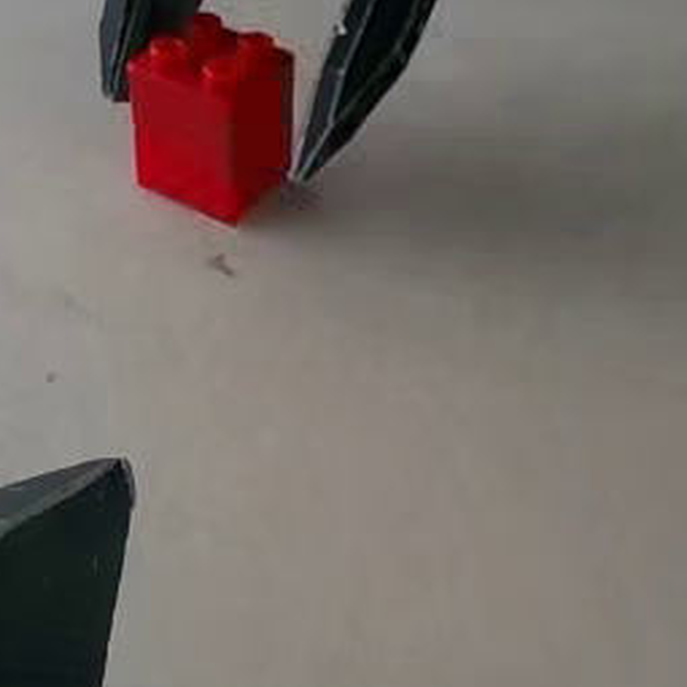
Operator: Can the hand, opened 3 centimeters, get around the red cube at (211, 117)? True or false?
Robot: False.
